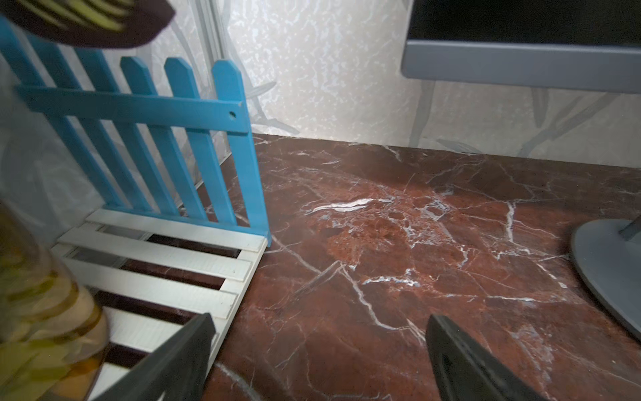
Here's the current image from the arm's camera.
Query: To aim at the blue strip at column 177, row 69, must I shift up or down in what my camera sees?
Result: Up.
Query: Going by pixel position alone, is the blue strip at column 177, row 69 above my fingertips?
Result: Yes.
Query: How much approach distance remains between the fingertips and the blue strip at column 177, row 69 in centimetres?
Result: 12.2 cm.
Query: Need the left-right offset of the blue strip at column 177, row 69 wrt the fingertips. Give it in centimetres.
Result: Left: 10.2 cm.
